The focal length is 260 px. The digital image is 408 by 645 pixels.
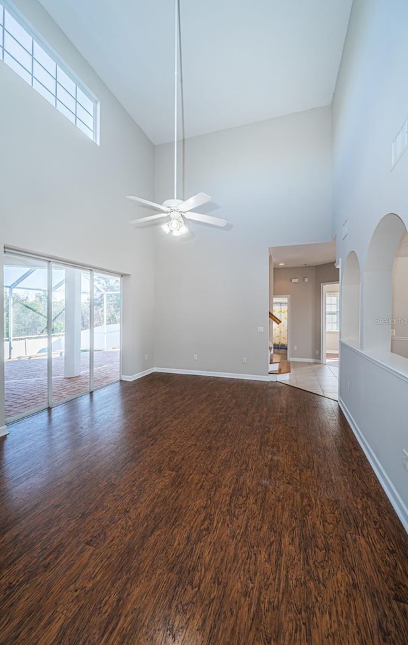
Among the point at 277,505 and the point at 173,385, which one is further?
the point at 173,385

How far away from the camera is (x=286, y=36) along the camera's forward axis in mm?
4143

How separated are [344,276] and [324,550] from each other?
144 inches

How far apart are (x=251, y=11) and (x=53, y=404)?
667 cm

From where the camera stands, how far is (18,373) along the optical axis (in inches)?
149

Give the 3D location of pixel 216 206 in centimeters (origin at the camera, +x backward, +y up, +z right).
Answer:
(-637, 281, 32)

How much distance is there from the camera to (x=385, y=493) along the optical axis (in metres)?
2.24

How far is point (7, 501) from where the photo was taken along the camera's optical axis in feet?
7.05

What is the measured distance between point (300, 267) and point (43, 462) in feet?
27.3

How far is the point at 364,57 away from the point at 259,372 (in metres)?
5.31

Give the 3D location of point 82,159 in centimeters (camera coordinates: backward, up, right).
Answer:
(-448, 279, -208)

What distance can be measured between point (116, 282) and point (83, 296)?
1.03 metres

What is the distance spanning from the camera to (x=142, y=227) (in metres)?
6.36

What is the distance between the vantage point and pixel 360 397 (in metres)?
3.23

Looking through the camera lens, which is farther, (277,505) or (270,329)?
(270,329)

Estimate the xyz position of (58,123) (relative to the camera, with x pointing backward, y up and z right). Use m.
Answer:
(-3.99, 3.03, -2.21)

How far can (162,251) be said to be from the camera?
686cm

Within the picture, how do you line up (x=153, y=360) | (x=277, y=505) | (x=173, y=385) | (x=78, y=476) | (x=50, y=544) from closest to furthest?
(x=50, y=544) → (x=277, y=505) → (x=78, y=476) → (x=173, y=385) → (x=153, y=360)

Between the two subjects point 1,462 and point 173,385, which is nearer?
point 1,462

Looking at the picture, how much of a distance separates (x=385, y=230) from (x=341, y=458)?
2.39 meters

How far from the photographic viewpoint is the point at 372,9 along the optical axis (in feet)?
9.15

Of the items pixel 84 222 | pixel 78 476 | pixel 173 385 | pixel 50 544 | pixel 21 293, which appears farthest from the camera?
pixel 173 385

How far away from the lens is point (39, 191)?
3723 millimetres
